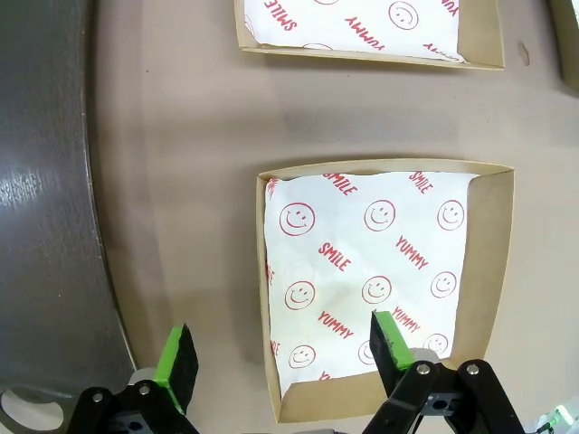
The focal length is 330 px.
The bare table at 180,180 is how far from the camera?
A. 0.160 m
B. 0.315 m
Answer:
A. 0.160 m
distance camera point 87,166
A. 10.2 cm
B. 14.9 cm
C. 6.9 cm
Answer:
B. 14.9 cm
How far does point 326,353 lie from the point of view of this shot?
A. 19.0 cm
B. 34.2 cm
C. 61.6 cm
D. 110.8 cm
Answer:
A. 19.0 cm
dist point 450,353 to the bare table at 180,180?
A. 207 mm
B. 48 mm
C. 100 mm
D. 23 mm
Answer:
A. 207 mm
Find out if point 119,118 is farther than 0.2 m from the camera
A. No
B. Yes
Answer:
A. No
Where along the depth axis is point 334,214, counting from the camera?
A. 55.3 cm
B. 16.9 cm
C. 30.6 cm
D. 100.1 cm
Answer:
B. 16.9 cm
